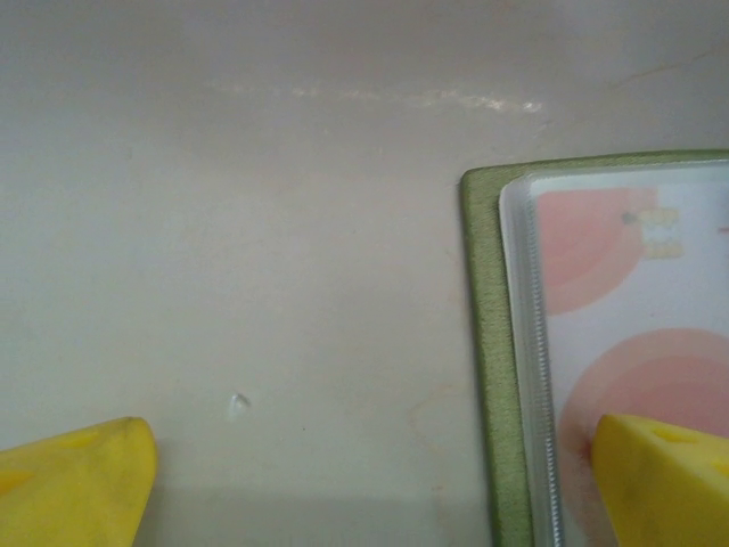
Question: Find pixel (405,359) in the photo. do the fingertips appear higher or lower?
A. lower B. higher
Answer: A

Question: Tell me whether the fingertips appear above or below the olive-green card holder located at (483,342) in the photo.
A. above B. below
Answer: B

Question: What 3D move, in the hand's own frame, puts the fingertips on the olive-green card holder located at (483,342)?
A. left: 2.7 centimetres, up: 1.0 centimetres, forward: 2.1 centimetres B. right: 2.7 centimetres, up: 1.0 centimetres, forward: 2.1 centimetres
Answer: B

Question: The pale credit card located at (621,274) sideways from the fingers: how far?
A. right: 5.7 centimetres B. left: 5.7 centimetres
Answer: A

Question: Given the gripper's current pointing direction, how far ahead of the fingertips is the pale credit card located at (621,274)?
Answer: 2.3 centimetres

